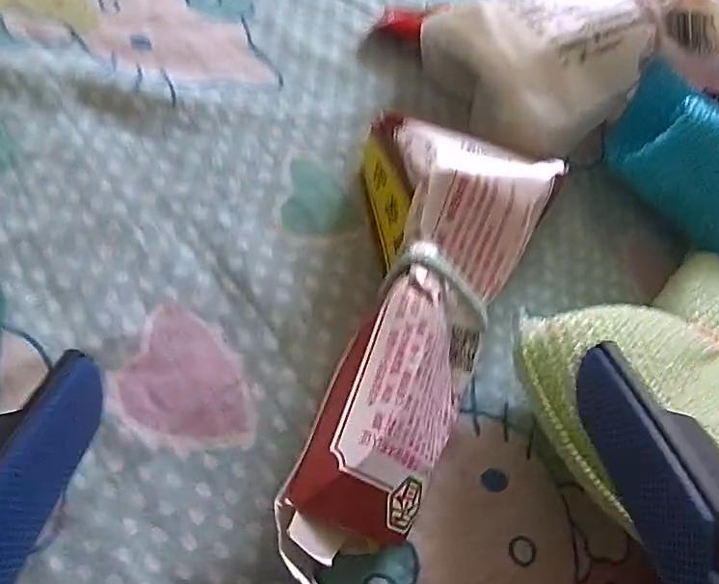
Find the real distance, not the image one, between pixel (612, 145) and pixel (593, 305). Answer in cm.
=> 6.8 cm.
How far is pixel (593, 305) from me, looking through this camera (cm)?
=> 18.9 cm.
quick q: pixel (373, 383) farther from cam than pixel (516, 172)? Return a boolean.
=> False
At what distance from the camera does pixel (612, 145) appear (cm)?
=> 21.1 cm.
